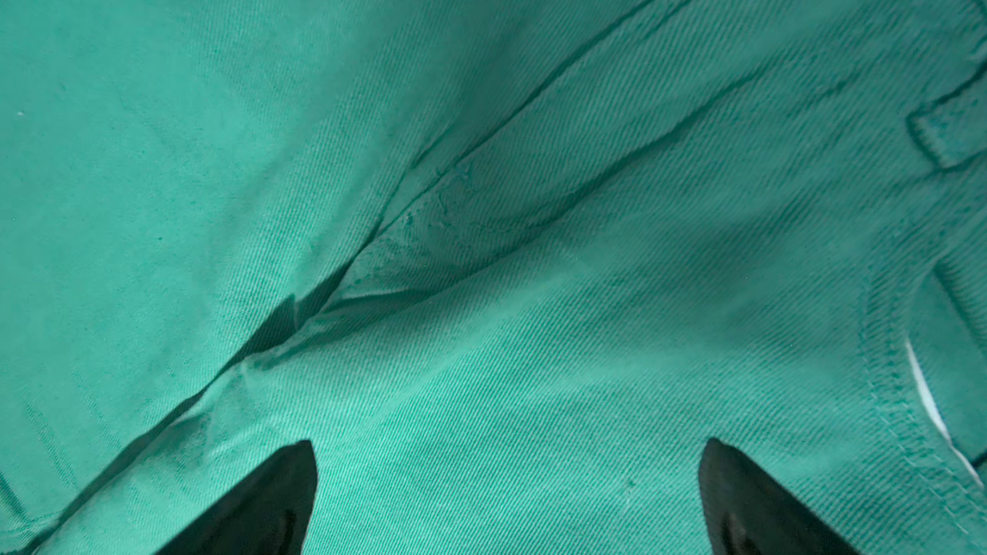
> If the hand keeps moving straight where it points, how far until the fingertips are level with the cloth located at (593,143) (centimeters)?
6.0 cm
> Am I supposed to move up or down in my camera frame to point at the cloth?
up
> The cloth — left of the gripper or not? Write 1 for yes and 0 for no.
0
